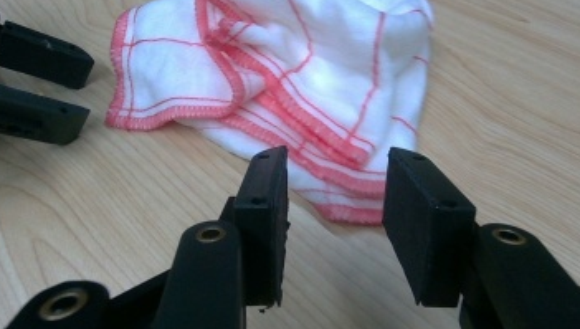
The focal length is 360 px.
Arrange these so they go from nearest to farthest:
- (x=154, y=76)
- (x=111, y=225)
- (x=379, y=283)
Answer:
(x=379, y=283) < (x=111, y=225) < (x=154, y=76)

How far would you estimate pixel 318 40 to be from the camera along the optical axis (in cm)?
16.9

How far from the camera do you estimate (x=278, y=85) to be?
17.5cm

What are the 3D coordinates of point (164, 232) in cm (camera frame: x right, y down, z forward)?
(-5.4, 2.9, 15.8)

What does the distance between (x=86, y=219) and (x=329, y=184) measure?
11.0cm

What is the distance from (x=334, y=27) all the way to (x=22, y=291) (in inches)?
6.76

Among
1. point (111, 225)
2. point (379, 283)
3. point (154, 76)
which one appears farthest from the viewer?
point (154, 76)

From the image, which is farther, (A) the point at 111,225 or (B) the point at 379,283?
(A) the point at 111,225

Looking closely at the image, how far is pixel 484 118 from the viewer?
0.182 m

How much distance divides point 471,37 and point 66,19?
266 millimetres

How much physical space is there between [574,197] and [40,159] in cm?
25.4

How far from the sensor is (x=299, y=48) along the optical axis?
174 millimetres

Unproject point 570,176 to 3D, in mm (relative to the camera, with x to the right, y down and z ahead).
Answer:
(131, 5, 161)

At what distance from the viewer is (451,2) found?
9.30 inches

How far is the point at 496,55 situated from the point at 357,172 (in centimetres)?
12.5

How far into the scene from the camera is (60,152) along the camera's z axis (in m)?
0.184

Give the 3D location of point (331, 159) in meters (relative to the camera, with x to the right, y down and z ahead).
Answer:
(0.019, -0.002, 0.162)

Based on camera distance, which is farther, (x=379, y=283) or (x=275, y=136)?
(x=275, y=136)

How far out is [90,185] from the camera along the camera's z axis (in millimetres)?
173

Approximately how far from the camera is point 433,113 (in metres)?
0.185

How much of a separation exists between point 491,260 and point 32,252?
174 millimetres

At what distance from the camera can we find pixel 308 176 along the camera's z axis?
0.158m

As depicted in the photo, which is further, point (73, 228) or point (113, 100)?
point (113, 100)
